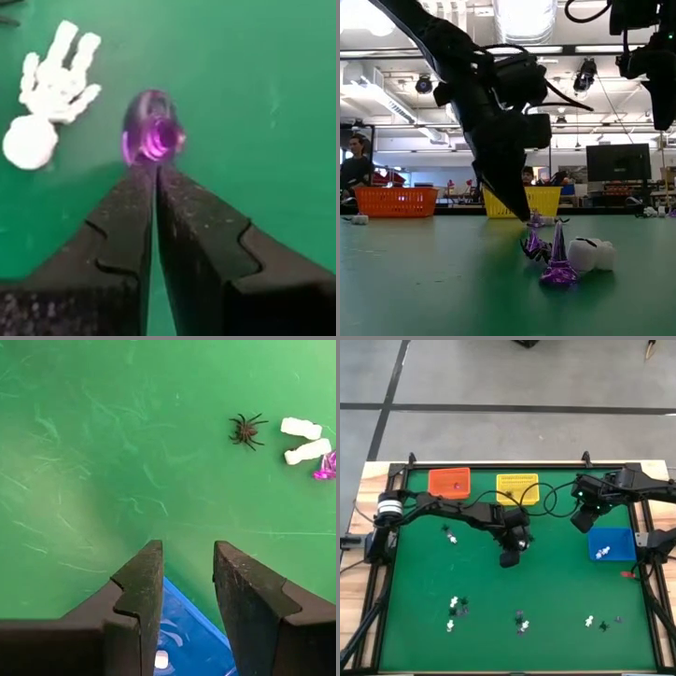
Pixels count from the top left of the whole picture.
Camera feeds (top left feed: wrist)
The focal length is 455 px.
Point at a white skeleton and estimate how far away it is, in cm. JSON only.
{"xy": [49, 111], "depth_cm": 10.7}
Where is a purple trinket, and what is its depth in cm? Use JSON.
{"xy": [150, 126], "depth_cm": 11.5}
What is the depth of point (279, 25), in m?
0.130
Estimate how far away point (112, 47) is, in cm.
11.8
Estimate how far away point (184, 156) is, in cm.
12.1
